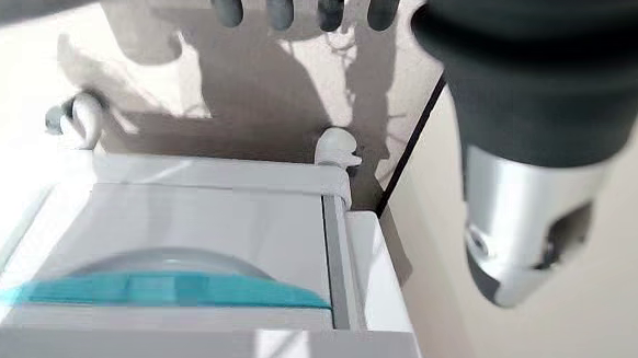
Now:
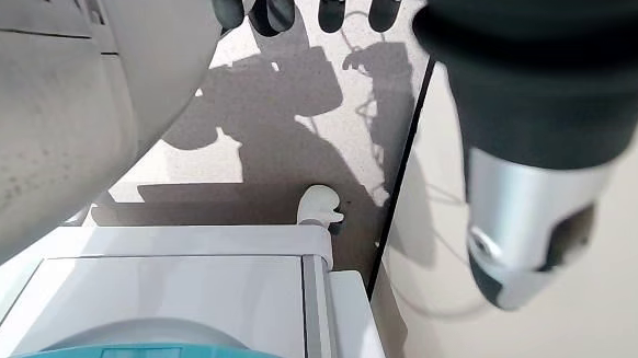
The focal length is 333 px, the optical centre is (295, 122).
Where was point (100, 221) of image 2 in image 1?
[110, 147]
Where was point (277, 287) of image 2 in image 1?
[297, 223]
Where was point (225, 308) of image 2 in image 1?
[246, 240]
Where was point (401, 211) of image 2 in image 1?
[416, 161]
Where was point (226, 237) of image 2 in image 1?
[243, 173]
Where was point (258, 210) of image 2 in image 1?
[272, 150]
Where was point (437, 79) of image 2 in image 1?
hidden
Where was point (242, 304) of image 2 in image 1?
[264, 238]
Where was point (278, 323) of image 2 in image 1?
[300, 257]
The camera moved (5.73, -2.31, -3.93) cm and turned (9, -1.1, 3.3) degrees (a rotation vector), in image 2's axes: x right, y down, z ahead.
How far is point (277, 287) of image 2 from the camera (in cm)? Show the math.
Same point in image 1: (297, 223)
Lens distortion: small
Corrected for the turn = (297, 223) rotated by (-9, 1.1, -3.3) degrees = (311, 283)
Parallax in x = 311 − 277 = 34 px
Pixels from centre = 311 − 295 = 16 px
Depth = (focal length × move right − pixels from centre × move ahead) ÷ parallax = (333 × 5.73 − 16 × (-3.93)) ÷ 34 = (1908.09 − (-62.88)) ÷ 34 = 1970.97 ÷ 34 = 58.0 cm
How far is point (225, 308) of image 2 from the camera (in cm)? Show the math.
Same point in image 1: (246, 240)
Lens distortion: small
Corrected for the turn = (246, 240) rotated by (-9, 1.1, -3.3) degrees = (258, 305)
Parallax in x = 258 − 225 = 33 px
Pixels from centre = 258 − 295 = -37 px
Depth = (focal length × move right − pixels from centre × move ahead) ÷ parallax = (333 × 5.73 − (-37) × (-3.93)) ÷ 33 = (1908.09 − 145.41) ÷ 33 = 1762.68 ÷ 33 = 53.4 cm
